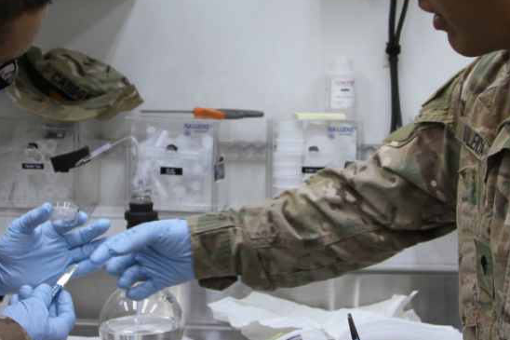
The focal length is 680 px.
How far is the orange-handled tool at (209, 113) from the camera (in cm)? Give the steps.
Opposite edges: (139, 110), (264, 115)
Real span across the view ~ 34.4 cm
Apparent span = sqrt((264 - 139)**2 + (115 - 110)**2) = 125 px
Depth = focal length * real span / apparent span = 680 * 34.4 / 125 = 187.1 cm
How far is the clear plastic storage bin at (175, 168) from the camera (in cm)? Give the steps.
Opposite edges: (175, 114), (175, 211)
Real span across the view ~ 26.8 cm
Apparent span = 211 - 114 = 97 px
Depth = focal length * real span / apparent span = 680 * 26.8 / 97 = 187.9 cm
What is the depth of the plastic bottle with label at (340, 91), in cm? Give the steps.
Opposite edges: (347, 57), (346, 118)
Real span across the view ~ 16.8 cm
Apparent span = sqrt((347 - 346)**2 + (118 - 57)**2) = 61 px
Depth = focal length * real span / apparent span = 680 * 16.8 / 61 = 187.3 cm
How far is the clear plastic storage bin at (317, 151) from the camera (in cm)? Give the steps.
Opposite edges: (267, 154), (358, 154)
Real span across the view ~ 24.9 cm
Apparent span = 358 - 267 = 91 px
Depth = focal length * real span / apparent span = 680 * 24.9 / 91 = 186.1 cm
